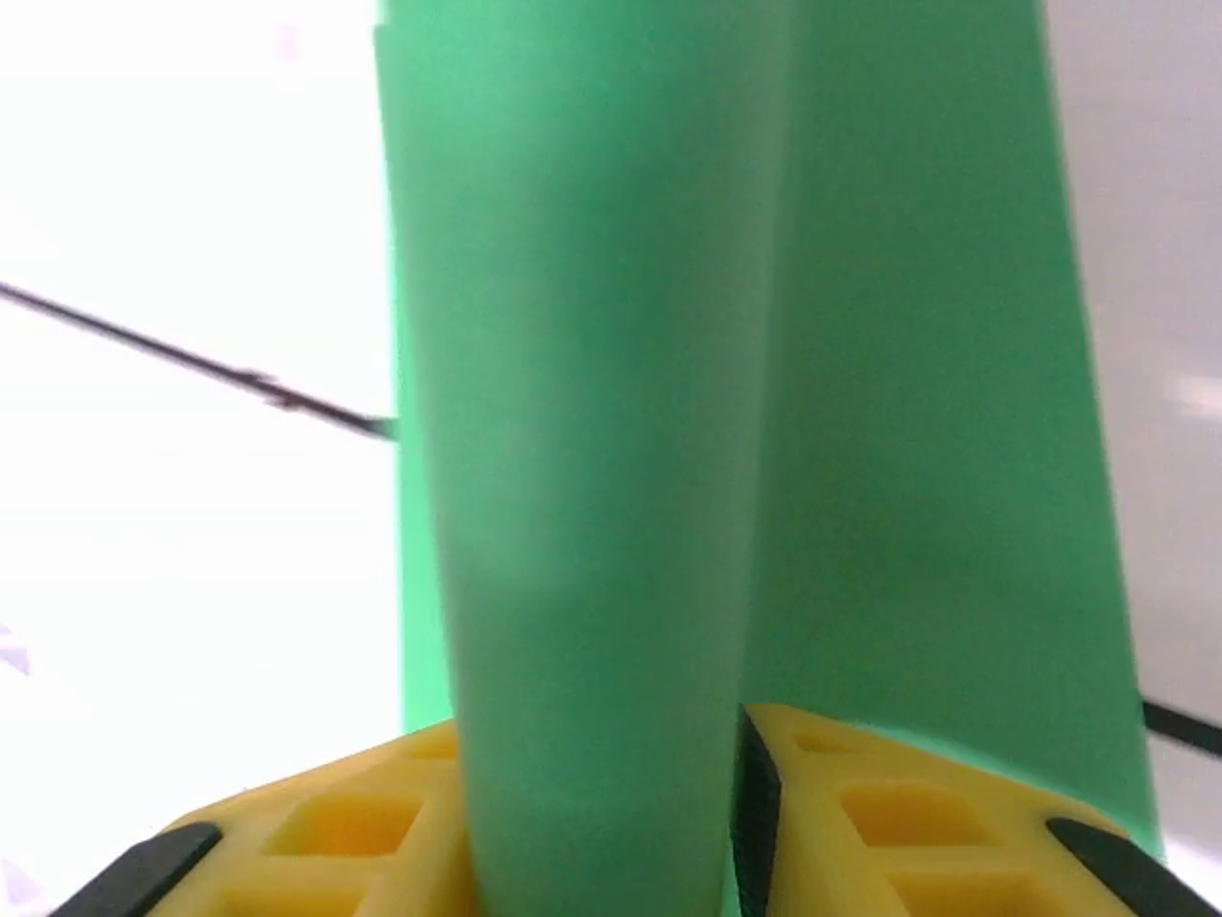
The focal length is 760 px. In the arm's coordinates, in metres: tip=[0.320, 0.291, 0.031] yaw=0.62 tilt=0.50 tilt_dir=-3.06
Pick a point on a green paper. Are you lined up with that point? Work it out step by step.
Green paper: pixel (583, 148)
Going straight down, the gripper lands at: (681, 675)
Error right in the image: about 0.015 m, after correcting for the viewing angle (in raw pixels, the point is left of the landing spot)
Error up in the image: about 0.062 m
Image right, in the arm's axes = (cos(yaw), sin(yaw)) = (cos(0.62), sin(0.62)) = (0.814, 0.581)
Image up, in the arm's axes = (-sin(yaw), cos(yaw)) = (-0.581, 0.814)
Move = error right * image right + error up * image up = 0.015 * (0.814, 0.581) + 0.062 * (-0.581, 0.814) = (-0.024, 0.059) m
Target = tip + move = (0.320, 0.291) + (-0.024, 0.059) = (0.296, 0.350) m
Length of the move = sqrt((-0.024)^2 + 0.059^2) = 0.064 m
Lined up (within 0.02 m)? 0.064 >= 0.02, so no
